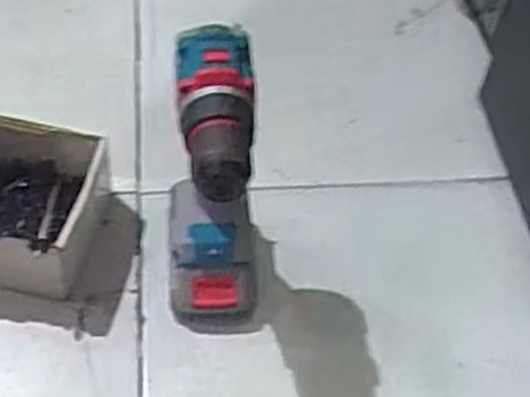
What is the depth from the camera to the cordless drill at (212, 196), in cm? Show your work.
Opposite edges: (208, 24), (210, 328)
True span parallel to the image plane ≈ 23.7 cm
Span in the image = sqrt((210 - 208)^2 + (328 - 24)^2) = 304 px
Focal length ≈ 860 px
Depth = focal length * true span / span in the image = 860 * 23.7 / 304 = 67.0 cm
